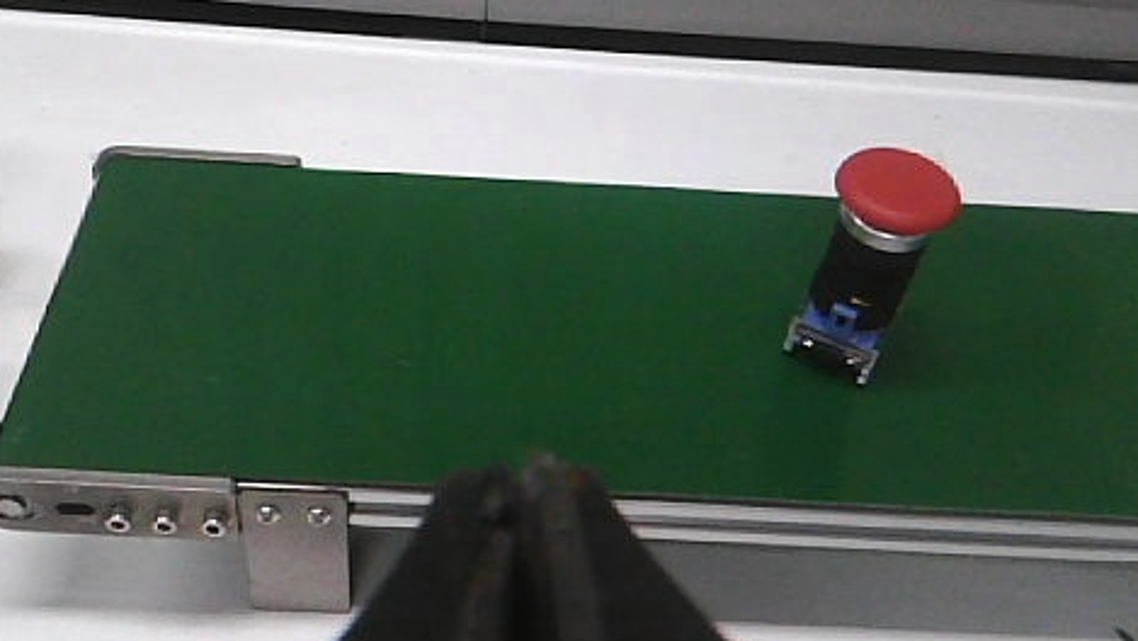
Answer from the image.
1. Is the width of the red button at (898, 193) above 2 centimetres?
Yes.
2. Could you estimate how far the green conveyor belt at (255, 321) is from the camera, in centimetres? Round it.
41 centimetres.
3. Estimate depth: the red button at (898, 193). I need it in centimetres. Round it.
36 centimetres.
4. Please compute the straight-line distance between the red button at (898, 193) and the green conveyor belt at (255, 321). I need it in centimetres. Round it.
21 centimetres.
